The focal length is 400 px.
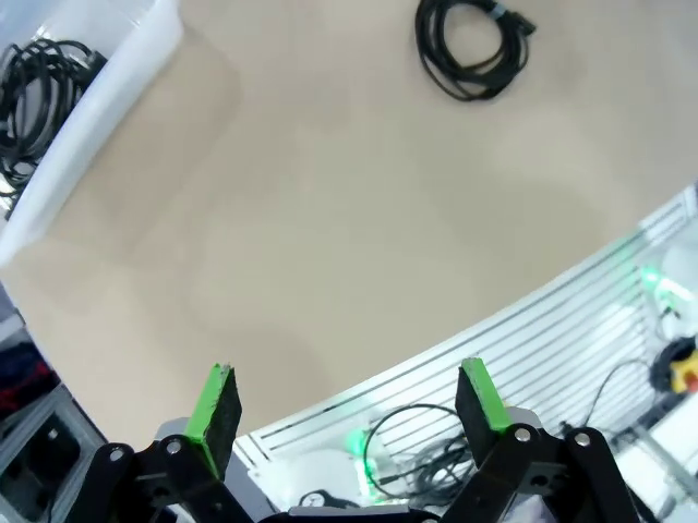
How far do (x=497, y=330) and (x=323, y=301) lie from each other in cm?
34.2

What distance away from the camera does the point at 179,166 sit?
0.371 m

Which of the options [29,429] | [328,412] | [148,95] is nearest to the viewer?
[148,95]

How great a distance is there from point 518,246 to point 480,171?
100 mm

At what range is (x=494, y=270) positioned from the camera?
433mm

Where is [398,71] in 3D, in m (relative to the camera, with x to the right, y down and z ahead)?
(0.053, -0.204, 0.370)

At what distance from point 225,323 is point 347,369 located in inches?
5.82

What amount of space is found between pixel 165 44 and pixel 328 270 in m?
0.291

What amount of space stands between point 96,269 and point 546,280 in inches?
20.95

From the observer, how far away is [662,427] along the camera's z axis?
0.674 metres

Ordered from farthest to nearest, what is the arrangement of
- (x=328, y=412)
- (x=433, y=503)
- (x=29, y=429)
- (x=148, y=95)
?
(x=29, y=429)
(x=433, y=503)
(x=328, y=412)
(x=148, y=95)

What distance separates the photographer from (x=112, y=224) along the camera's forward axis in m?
0.377

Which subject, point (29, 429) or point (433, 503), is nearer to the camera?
point (433, 503)

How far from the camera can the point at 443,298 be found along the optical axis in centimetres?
43.5

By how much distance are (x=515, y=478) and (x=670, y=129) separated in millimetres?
607

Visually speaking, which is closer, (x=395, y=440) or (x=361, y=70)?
(x=361, y=70)

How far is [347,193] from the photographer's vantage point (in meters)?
0.396

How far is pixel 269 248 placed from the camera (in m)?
0.402

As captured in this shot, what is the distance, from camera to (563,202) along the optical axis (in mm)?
422

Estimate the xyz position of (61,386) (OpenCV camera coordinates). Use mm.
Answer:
(-1157, 473, 1260)

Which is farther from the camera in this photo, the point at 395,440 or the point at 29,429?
the point at 29,429

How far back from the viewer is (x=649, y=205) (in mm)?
437

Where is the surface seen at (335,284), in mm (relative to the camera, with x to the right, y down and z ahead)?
(-12, 16, 419)
